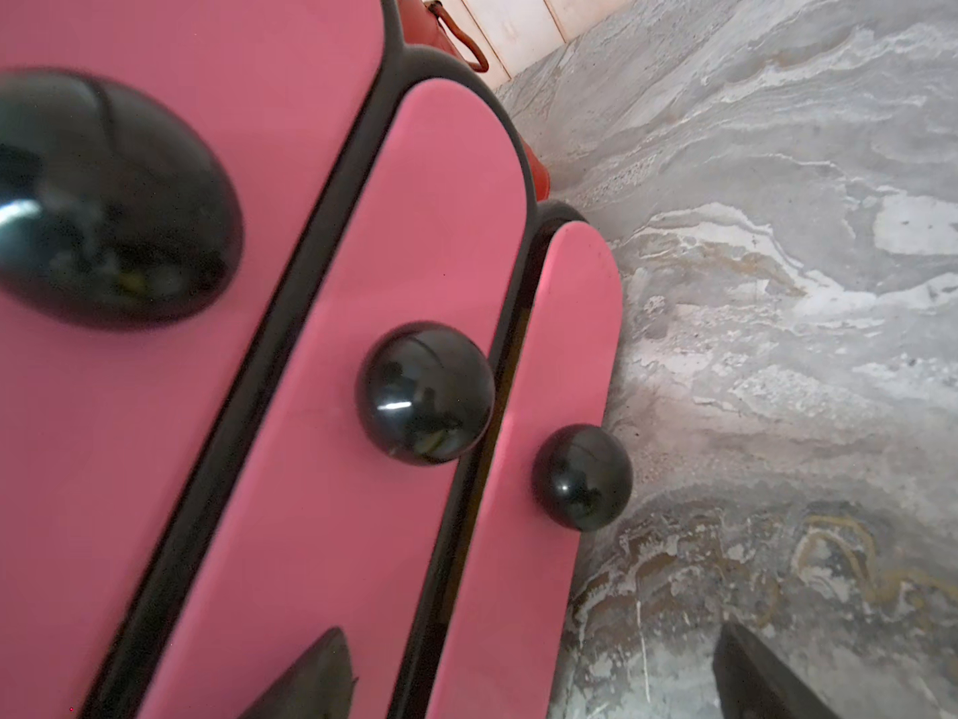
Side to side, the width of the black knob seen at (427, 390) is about 3 centimetres.
